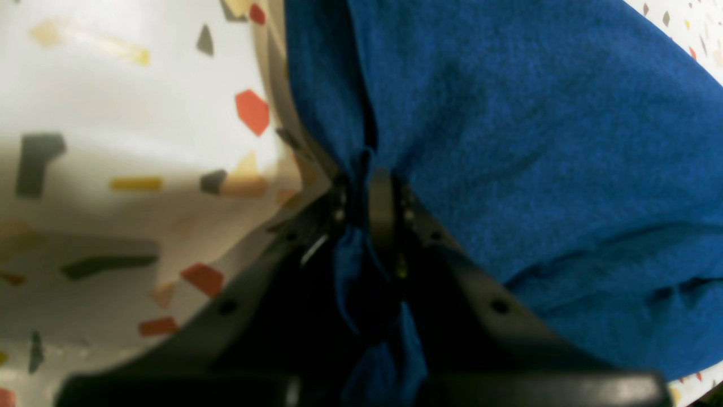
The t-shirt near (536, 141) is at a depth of 5 inches.
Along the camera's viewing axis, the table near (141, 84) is 4 inches out.
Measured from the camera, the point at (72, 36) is 3 inches away.
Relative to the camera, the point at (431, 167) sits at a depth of 5 inches.
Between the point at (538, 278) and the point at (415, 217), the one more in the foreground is the point at (415, 217).
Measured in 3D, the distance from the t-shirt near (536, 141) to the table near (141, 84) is 6 inches.
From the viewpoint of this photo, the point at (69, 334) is 4 inches away.
